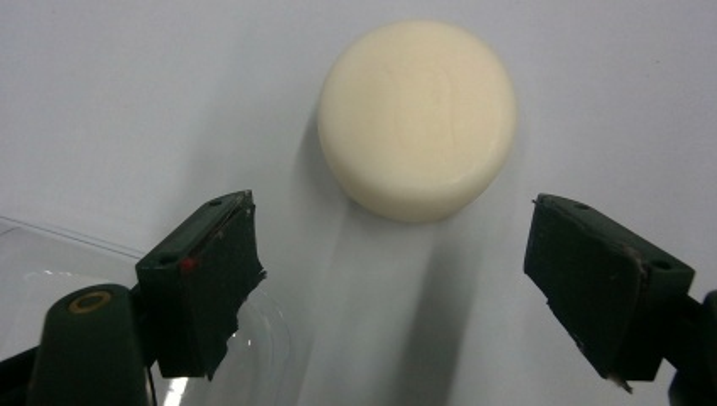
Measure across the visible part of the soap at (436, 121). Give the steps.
True size ≈ 6.2 cm
Endpoints: (318, 121), (514, 121)
Size in pixels = 514 - 318 = 196 px
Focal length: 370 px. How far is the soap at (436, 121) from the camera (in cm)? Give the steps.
Distance = focal length · true size / size in pixels = 370 · 6.2 / 196 = 11.7 cm
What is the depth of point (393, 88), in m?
0.12
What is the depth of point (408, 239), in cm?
14.3
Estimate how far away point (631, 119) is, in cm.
14.7
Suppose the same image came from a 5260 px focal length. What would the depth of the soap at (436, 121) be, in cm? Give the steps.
Distance = focal length · true size / size in pixels = 5260 · 6.2 / 196 = 166.4 cm
